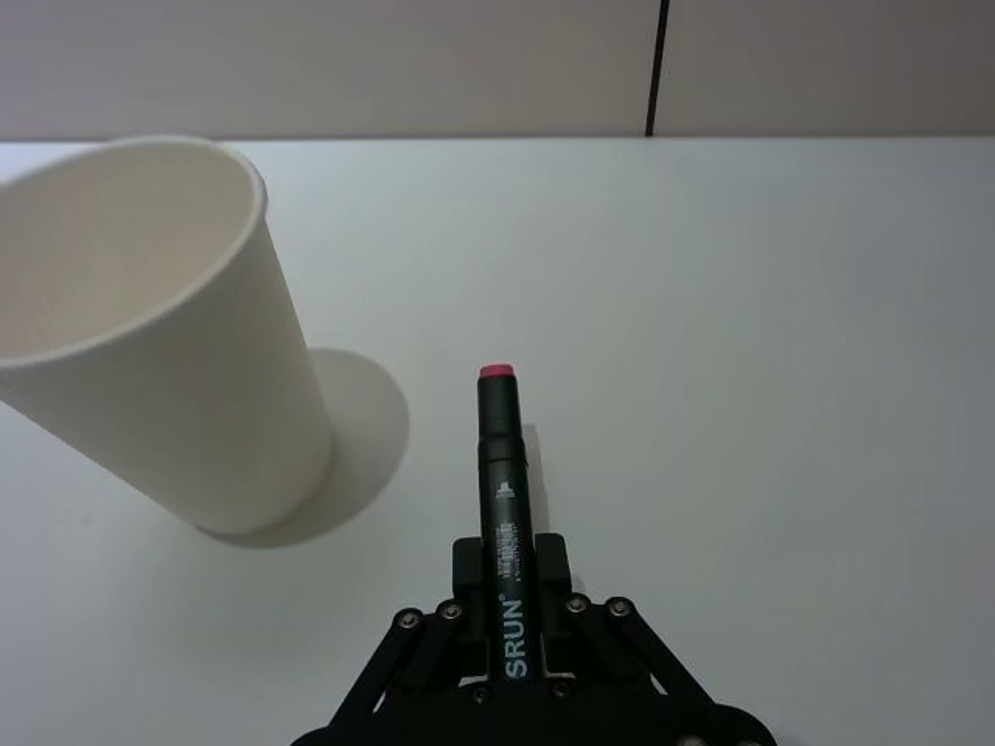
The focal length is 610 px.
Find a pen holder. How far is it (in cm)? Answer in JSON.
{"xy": [157, 327], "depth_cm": 14.5}
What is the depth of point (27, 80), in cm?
40.3
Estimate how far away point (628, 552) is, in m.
0.222
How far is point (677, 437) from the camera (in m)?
0.244
